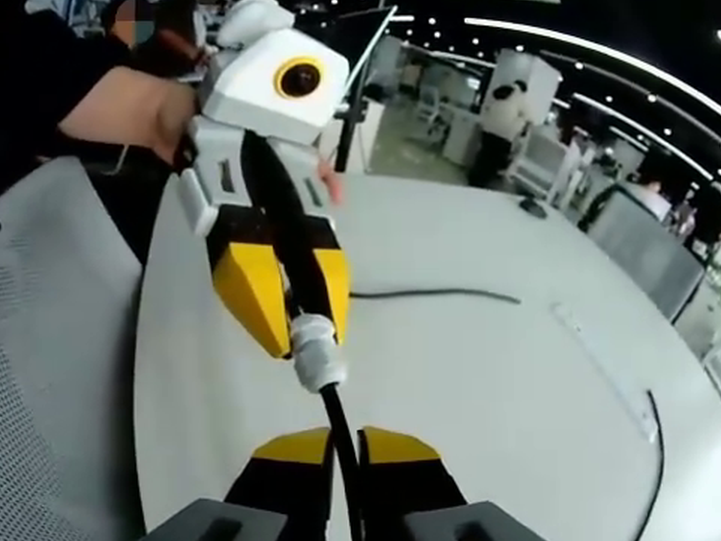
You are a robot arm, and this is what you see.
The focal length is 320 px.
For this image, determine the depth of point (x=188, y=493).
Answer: 6.2 in.
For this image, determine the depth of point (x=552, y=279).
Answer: 21.6 in.
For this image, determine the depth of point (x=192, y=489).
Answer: 6.3 in.
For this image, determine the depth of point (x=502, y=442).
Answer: 10.0 in.
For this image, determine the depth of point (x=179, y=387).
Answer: 8.7 in.
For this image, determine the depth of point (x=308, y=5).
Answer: 145.6 in.
